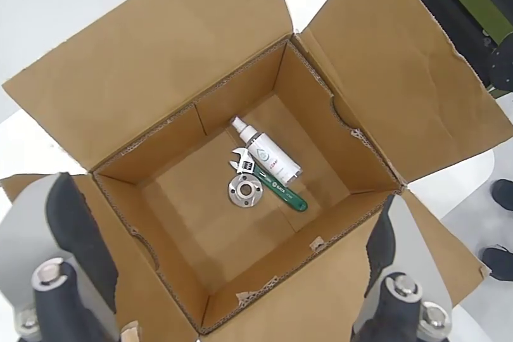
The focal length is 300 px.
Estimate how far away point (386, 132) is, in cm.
35.9
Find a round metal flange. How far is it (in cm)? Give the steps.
Position in the image: (246, 192)
Endpoints: (228, 190), (262, 190)
Size in the image = 262 - 228 = 34 px
Real size ~ 5.8 cm
Depth = focal length * real size / size in the image = 300 * 5.8 / 34 = 51.2 cm
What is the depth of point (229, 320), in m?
0.348
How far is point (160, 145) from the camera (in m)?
0.421
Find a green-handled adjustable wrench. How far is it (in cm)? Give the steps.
Position in the image: (246, 164)
Endpoints: (239, 158), (299, 211)
Size in the image = sqrt((299 - 239)**2 + (211 - 158)**2) = 80 px
Real size ~ 13.3 cm
Depth = focal length * real size / size in the image = 300 * 13.3 / 80 = 49.9 cm
